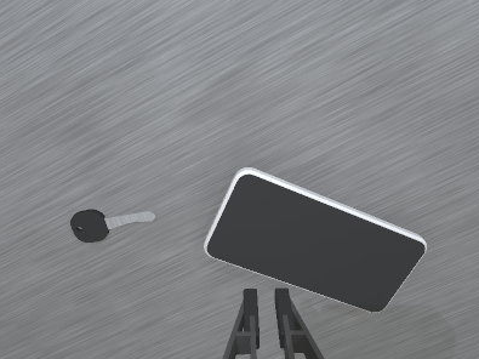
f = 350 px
Distance, please: fingertips to the spot at pixel [268, 15].
A: 23.8 centimeters B: 14.4 centimeters C: 8.7 centimeters D: 5.3 centimeters
=> B
What is the forward (approach-axis) distance from the jaw tips to the phone at [312, 241]?
A: 3.4 centimeters B: 6.2 centimeters C: 1.8 centimeters D: 1.0 centimeters
=> B
Does the TCP fall short of the key at [102, 223] after 10 centimeters along its heading?
A: No B: Yes
=> A
Say how far the tool tip is from the spot at pixel [311, 79].
A: 12.0 centimeters B: 6.3 centimeters C: 22.5 centimeters
=> A
